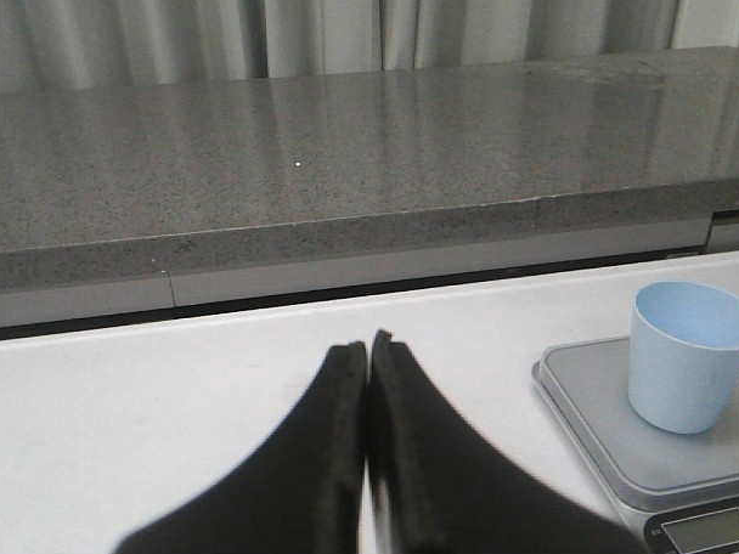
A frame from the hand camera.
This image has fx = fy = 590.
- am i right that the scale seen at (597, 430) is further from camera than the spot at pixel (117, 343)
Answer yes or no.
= No
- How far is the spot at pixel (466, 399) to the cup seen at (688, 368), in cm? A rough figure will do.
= 18
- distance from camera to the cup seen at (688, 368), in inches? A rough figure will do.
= 15
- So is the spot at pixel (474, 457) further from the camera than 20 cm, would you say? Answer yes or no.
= No
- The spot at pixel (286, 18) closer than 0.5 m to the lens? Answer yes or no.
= No
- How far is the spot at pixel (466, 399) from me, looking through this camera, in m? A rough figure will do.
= 0.50
